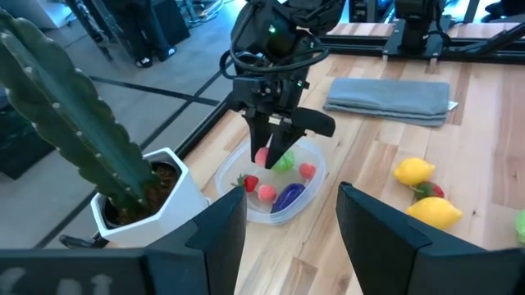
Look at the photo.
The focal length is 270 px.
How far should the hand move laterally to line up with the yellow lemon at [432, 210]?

right 21.3 centimetres

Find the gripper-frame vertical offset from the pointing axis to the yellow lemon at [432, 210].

down 14.0 centimetres

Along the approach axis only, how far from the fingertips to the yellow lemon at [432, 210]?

20.8 centimetres

